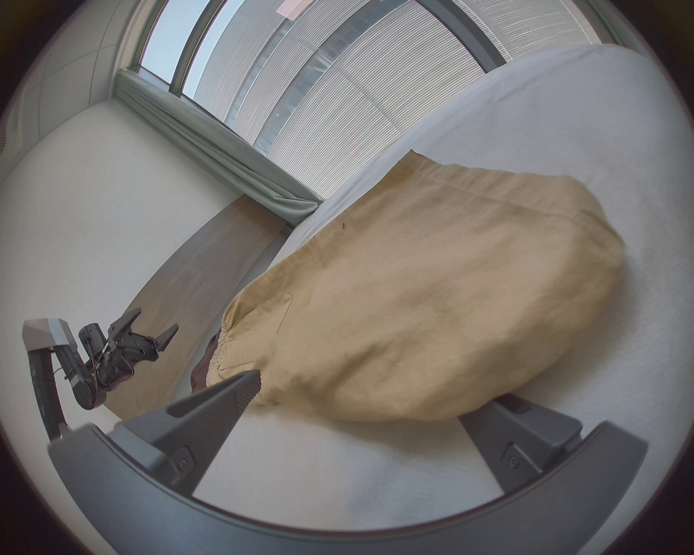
Tell which is farther away: pixel (376, 222) or pixel (248, 265).
Pixel (248, 265) is further away.

Tell which is farther away: pixel (280, 242) or pixel (317, 156).
Pixel (280, 242) is further away.

Tell which is farther away: pixel (299, 179) or pixel (507, 242).
Pixel (299, 179) is further away.

Tell me the distance from the viewpoint to pixel (221, 293).
Somewhere near 87.1 centimetres.

